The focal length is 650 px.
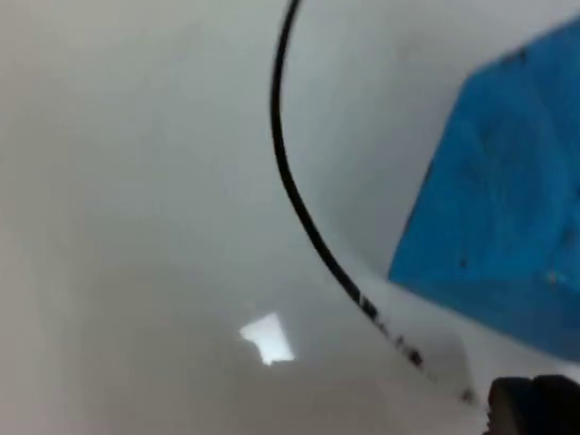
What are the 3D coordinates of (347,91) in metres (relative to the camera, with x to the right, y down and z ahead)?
(0.013, -0.027, 0.144)

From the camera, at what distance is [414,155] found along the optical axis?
14.7 cm

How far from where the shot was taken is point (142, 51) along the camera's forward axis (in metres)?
0.132

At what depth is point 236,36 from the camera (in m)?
0.139

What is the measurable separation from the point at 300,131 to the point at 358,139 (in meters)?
0.013

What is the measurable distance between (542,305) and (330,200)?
0.161ft

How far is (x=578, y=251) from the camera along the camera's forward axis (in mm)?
94

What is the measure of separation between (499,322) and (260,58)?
73 mm

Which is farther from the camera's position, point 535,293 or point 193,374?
point 193,374

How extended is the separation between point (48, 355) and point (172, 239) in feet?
0.103

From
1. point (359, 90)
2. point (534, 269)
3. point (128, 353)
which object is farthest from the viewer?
point (359, 90)

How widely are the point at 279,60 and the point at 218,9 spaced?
16 millimetres

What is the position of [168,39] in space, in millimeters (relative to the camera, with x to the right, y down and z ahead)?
(-25, -36, 134)

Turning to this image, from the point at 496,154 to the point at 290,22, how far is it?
0.174 ft

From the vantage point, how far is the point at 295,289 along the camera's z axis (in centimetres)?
13.6

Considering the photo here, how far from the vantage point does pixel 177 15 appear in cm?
13.5

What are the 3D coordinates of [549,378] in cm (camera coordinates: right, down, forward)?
(4.6, 2.9, 11.7)

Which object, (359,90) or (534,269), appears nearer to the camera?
(534,269)

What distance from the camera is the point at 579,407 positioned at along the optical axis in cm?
10.4

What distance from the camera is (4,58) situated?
12.5 centimetres

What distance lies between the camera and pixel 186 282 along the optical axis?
0.425ft

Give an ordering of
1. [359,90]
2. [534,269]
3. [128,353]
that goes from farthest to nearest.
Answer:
[359,90], [128,353], [534,269]

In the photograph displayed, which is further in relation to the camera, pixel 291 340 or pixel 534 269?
pixel 291 340
